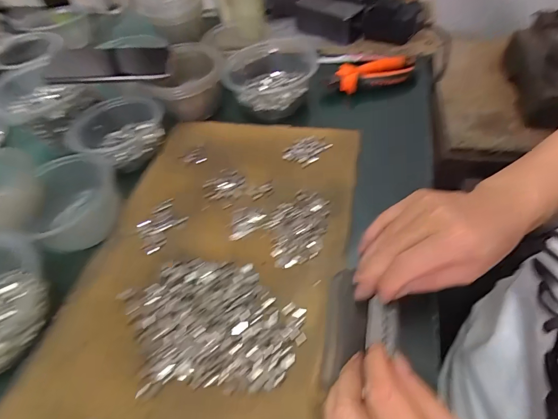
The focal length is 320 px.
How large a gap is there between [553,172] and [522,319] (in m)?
0.130

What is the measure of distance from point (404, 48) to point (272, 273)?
1.482ft

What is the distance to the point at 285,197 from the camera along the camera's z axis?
1.219 feet

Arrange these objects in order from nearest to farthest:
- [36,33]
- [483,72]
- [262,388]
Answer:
1. [262,388]
2. [483,72]
3. [36,33]

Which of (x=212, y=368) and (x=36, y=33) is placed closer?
(x=212, y=368)

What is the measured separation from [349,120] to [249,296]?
13.59 inches

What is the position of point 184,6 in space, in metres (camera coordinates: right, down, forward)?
(-0.164, -0.354, 0.554)

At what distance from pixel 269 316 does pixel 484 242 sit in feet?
0.599

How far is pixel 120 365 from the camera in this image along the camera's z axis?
28.4cm

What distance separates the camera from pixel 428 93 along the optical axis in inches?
19.30

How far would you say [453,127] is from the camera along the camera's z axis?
44.5cm

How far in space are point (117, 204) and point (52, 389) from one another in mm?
193

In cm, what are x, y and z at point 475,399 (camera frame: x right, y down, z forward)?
(16.7, 16.1, 27.9)

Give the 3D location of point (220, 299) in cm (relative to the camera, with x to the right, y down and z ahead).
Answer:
(-5.3, 8.2, 30.1)

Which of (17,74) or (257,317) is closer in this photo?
(257,317)

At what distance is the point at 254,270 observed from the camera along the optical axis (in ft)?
1.061

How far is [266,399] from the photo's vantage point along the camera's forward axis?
0.831 ft

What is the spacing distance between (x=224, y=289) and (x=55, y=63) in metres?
0.422

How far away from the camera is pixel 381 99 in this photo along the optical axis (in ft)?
1.628

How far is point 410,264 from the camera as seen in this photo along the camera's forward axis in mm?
243

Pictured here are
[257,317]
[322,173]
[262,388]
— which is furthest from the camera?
[322,173]

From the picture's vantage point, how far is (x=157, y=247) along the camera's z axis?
35.2cm

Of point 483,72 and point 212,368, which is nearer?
point 212,368
